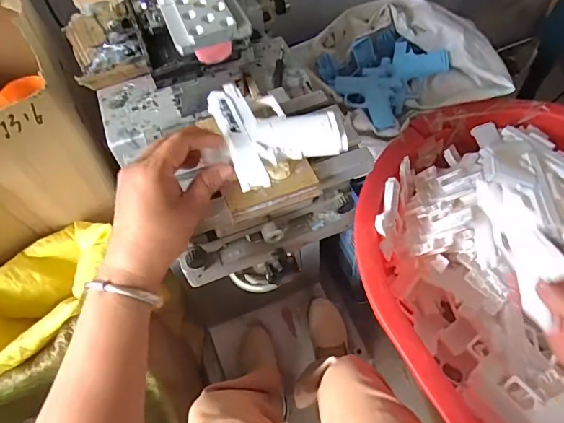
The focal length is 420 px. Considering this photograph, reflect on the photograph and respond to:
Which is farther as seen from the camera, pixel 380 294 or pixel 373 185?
pixel 373 185

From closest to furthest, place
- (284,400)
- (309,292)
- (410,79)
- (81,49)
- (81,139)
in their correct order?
(81,49) < (81,139) < (410,79) < (284,400) < (309,292)

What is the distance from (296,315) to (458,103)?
659 mm

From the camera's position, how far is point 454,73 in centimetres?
81.3

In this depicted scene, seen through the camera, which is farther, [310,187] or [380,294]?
[380,294]

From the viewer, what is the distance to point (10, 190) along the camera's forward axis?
0.717 meters

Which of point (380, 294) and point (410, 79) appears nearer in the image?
point (380, 294)

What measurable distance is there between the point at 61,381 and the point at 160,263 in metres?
0.103

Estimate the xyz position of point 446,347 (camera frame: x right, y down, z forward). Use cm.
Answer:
(26.8, 22.1, 68.2)

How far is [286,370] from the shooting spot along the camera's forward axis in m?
1.063

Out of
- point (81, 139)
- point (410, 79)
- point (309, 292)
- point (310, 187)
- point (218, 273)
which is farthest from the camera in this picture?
point (309, 292)

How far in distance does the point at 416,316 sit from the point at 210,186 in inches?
20.18

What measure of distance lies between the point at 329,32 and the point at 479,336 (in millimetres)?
606

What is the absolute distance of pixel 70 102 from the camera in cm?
79.5

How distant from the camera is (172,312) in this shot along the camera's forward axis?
3.224 feet

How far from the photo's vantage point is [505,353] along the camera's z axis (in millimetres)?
650

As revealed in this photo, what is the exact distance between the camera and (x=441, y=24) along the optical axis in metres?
0.801

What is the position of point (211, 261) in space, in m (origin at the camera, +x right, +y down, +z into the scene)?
(-0.074, 0.053, 0.440)

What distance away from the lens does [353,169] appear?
41.8cm

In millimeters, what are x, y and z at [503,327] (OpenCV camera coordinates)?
(349, 182, 660)

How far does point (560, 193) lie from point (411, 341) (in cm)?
35.5

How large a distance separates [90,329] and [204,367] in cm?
86.2

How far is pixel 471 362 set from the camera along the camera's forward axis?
2.237 ft
